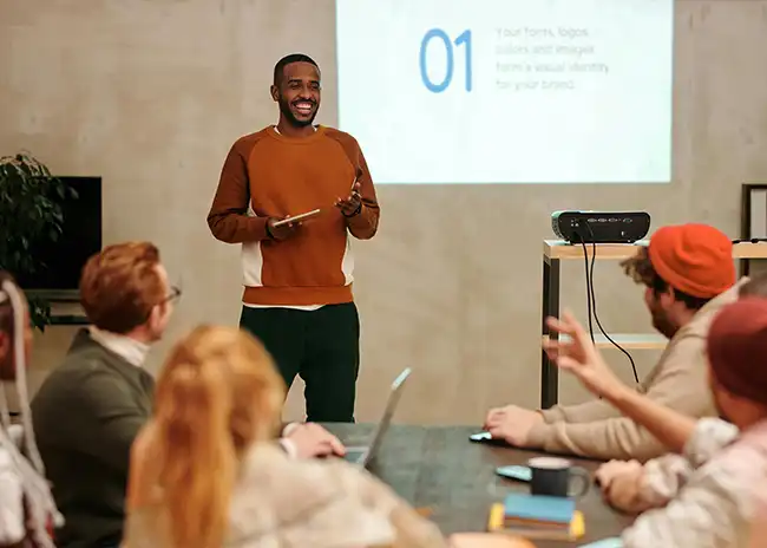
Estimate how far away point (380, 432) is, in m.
5.314
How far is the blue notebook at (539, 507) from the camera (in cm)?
496.5
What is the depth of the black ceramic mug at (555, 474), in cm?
506.5
